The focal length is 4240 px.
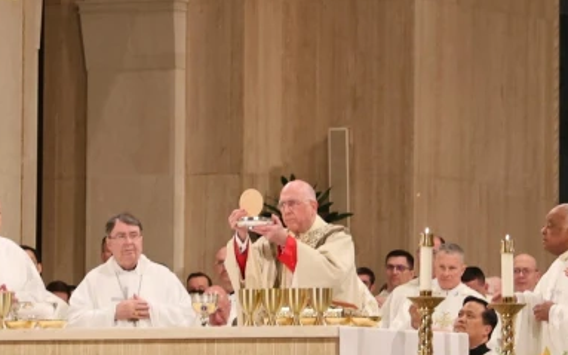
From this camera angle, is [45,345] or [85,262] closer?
[45,345]

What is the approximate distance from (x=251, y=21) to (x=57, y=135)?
237 cm

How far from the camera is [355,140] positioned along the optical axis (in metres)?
34.0

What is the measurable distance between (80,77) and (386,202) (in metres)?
2.82

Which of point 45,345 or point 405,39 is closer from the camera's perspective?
point 45,345

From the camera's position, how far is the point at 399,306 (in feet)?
83.5

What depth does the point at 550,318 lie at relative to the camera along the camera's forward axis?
2153 cm

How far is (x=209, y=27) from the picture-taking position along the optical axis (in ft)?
111

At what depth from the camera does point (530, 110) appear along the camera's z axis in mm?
35553

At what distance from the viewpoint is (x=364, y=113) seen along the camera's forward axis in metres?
34.1

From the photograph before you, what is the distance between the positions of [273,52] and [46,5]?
6.61 ft

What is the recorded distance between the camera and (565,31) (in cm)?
4021

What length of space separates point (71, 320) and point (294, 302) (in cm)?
386

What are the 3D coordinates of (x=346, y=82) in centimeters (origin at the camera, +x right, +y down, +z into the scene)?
(50, -77, 3428)

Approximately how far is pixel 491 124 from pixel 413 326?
12.7m

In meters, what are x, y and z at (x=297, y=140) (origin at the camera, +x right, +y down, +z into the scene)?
(0.11, -0.30, 34.19)

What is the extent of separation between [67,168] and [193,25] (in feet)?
6.63

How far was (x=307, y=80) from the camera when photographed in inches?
1354

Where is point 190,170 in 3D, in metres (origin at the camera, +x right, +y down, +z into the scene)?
(-0.75, -0.06, 33.88)

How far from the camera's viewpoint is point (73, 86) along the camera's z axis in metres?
34.9

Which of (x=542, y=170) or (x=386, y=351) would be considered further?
(x=542, y=170)
